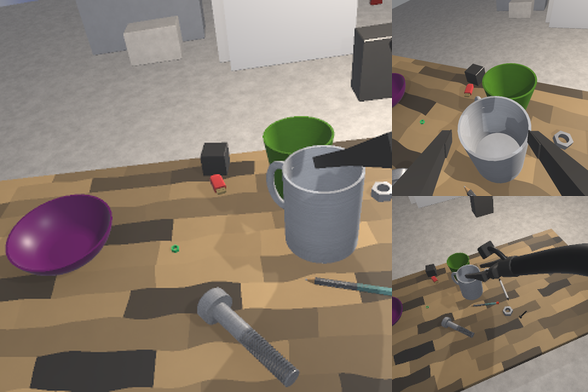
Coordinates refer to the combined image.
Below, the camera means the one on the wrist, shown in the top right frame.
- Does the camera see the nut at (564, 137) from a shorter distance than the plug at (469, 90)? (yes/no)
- yes
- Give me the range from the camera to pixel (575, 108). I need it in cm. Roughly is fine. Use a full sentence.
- The camera sees pixel (575, 108) at a depth of 30cm.
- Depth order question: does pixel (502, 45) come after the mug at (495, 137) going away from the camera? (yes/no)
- yes
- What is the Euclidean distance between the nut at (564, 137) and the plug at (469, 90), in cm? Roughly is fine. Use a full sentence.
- As the crow flies, the nut at (564, 137) to the plug at (469, 90) is 23cm.
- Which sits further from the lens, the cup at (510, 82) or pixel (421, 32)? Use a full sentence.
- Comparing the cup at (510, 82) and pixel (421, 32), the more distant object is pixel (421, 32).
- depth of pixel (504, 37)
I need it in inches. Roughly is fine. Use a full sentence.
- Relative to the camera, pixel (504, 37) sits at a depth of 76in.
